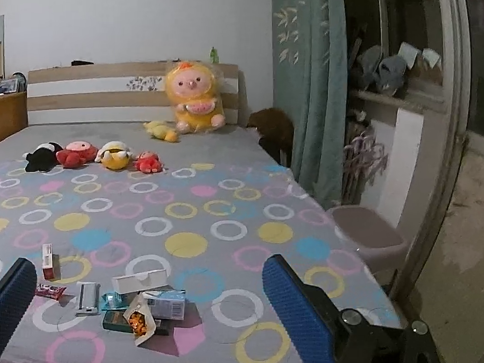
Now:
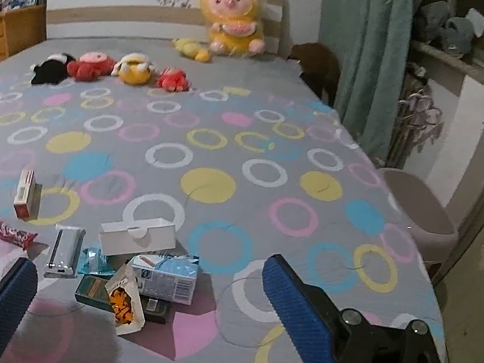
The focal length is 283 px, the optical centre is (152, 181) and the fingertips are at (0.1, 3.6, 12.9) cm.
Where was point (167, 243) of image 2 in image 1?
[162, 282]
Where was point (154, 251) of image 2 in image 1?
[154, 288]
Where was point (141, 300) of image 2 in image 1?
[152, 316]
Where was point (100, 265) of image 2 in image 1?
[117, 303]
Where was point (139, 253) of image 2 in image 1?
[144, 290]
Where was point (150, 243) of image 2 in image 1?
[150, 283]
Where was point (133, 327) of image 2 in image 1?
[148, 335]
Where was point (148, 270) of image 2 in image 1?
[152, 299]
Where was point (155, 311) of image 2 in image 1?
[160, 326]
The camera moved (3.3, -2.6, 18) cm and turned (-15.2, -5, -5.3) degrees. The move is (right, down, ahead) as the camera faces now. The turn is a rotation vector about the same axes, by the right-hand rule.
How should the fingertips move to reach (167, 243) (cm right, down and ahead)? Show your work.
In image 1: (162, 282)
Lens distortion: too large to triangulate
Depth: about 34.7 cm
Right of the camera: about 1.9 cm
Down from the camera: about 7.8 cm
From the fingertips = (right, down, depth) - fingertips = (1.9, 7.8, 34.7) - (0.1, 3.6, 12.9) = (1.8, 4.2, 21.8) cm
Would the fingertips close on that exact spot? no
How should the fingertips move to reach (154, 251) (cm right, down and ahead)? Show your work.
In image 1: (154, 288)
Lens distortion: too large to triangulate
Depth: about 35.0 cm
Right of the camera: about 0.2 cm
Down from the camera: about 8.9 cm
From the fingertips = (right, down, depth) - fingertips = (0.2, 8.9, 35.0) - (0.1, 3.6, 12.9) = (0.1, 5.3, 22.1) cm
Would the fingertips close on that exact spot? no
